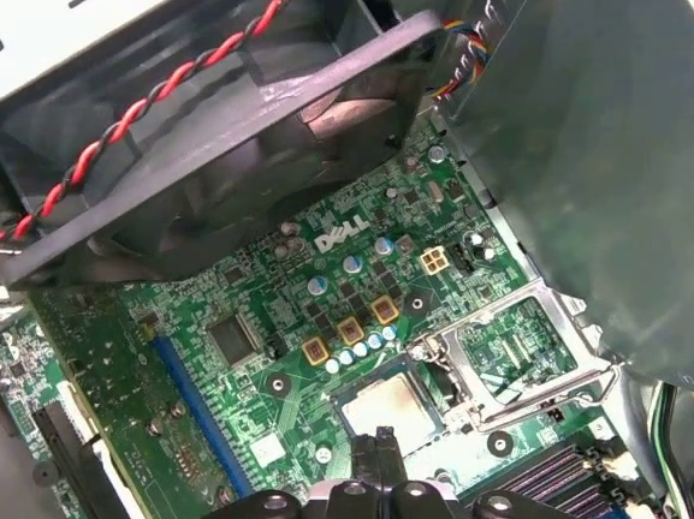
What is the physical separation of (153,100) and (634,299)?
15.4 centimetres

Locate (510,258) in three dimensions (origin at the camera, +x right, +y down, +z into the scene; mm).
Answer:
(76, 0, 221)

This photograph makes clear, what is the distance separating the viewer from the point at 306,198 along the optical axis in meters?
0.173

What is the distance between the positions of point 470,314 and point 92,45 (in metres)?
0.180

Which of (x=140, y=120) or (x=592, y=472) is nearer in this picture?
(x=140, y=120)

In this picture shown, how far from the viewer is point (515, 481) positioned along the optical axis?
0.705 feet

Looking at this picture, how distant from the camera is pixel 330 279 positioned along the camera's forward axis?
8.79 inches

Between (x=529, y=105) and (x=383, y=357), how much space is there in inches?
4.93

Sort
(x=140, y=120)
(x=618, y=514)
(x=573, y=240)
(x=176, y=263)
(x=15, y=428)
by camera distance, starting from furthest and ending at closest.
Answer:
(x=15, y=428)
(x=618, y=514)
(x=573, y=240)
(x=176, y=263)
(x=140, y=120)

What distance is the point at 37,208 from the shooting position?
0.081m

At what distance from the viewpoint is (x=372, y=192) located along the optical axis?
22.4cm

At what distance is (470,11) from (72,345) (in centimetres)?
17.1

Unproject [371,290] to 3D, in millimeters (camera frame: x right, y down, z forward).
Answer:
(11, 14, 222)

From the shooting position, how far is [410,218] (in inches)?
8.79

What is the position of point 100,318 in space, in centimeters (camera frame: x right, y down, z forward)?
(-9.6, 2.3, 18.4)

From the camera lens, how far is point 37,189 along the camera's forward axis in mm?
85

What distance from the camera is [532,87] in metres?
0.144

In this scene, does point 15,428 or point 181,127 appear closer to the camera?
point 181,127

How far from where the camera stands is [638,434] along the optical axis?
0.224 metres

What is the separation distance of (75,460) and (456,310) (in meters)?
0.186

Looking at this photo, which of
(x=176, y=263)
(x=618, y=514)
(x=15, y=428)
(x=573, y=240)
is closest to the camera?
(x=176, y=263)

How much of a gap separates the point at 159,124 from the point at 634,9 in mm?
94

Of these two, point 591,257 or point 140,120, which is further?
point 591,257
